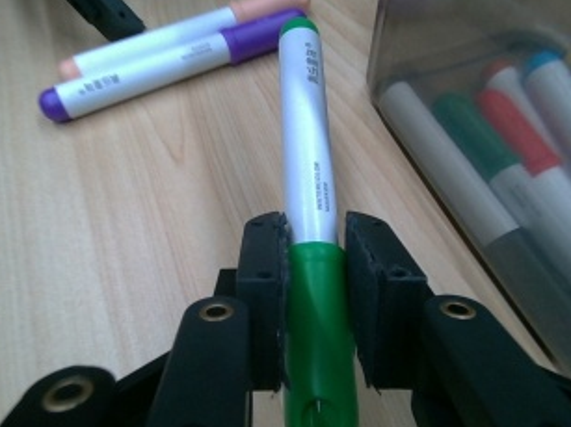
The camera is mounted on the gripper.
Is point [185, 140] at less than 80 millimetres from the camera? No
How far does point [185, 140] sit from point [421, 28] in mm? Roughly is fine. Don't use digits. One hundred nine millimetres
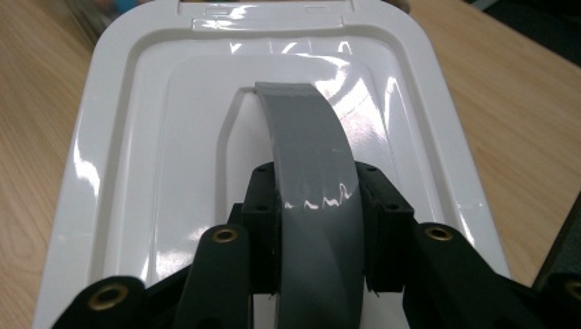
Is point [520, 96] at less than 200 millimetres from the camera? No
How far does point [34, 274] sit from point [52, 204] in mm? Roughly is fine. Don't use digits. Forty-two millimetres
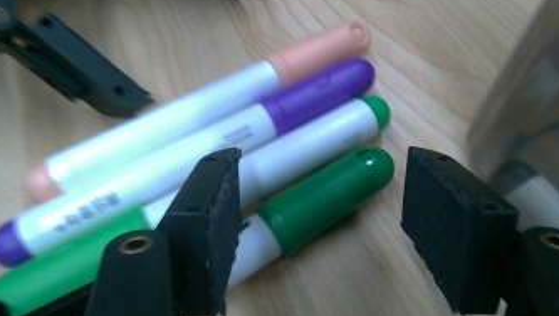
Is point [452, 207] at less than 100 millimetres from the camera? Yes
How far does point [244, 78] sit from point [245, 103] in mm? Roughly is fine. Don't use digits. Ten millimetres
